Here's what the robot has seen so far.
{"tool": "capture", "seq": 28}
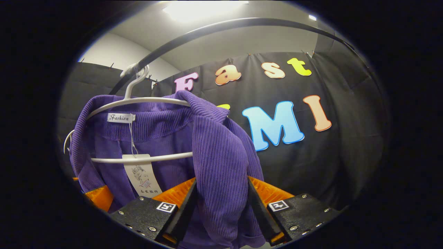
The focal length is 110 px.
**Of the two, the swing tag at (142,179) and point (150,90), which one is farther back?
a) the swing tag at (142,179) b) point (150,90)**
b

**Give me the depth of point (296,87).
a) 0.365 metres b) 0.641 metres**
b

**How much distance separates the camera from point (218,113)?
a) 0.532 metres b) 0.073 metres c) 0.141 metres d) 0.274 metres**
c

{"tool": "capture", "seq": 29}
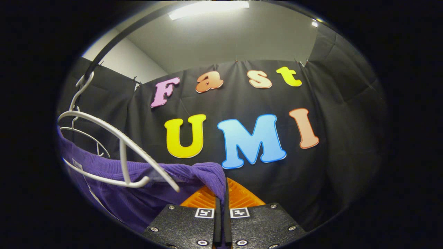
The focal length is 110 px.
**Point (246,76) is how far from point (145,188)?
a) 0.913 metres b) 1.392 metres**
a

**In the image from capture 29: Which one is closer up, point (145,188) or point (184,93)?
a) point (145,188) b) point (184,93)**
a

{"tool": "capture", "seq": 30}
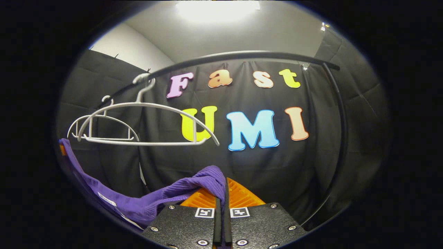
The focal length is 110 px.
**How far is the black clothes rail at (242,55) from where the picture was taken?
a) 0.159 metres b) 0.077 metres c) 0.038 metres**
a

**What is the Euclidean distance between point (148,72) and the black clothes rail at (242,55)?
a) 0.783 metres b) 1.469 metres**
b

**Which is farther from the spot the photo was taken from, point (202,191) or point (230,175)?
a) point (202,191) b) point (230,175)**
b

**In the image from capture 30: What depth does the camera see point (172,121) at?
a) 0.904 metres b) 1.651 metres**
a

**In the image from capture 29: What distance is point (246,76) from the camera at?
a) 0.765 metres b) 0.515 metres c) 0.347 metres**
a

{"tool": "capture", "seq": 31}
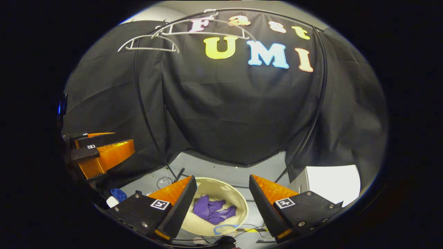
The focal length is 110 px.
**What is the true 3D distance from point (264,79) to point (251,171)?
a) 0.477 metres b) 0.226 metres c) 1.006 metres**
c

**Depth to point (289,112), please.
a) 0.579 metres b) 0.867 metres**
b

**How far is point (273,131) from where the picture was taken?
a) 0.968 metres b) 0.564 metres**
a

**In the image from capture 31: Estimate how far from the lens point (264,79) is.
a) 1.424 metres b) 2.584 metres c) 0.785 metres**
c

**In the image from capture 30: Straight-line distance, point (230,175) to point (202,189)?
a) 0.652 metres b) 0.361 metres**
a

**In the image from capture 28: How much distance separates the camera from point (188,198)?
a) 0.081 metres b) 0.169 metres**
a

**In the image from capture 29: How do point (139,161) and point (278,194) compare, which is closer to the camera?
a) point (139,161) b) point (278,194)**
b

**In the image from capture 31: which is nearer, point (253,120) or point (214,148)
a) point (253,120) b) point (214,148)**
a

